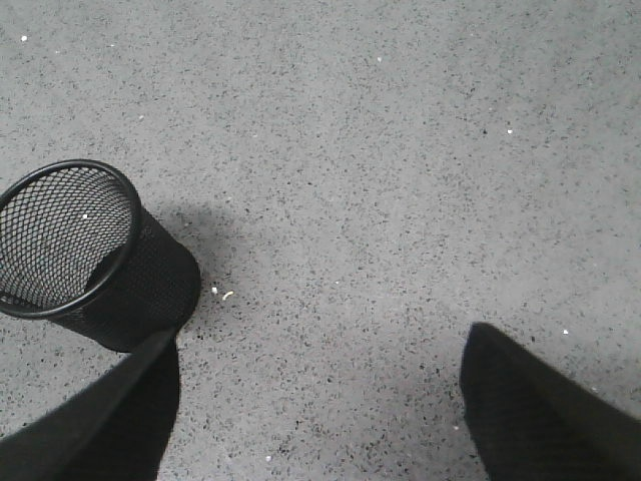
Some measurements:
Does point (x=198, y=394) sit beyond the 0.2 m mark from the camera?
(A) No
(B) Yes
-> B
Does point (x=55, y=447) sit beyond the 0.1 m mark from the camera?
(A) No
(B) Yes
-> A
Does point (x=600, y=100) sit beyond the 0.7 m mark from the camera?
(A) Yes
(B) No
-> B
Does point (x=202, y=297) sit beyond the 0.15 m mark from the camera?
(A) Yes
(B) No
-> A
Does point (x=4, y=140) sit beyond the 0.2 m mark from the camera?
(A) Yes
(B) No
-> A
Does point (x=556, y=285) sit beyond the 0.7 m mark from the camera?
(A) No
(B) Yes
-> A
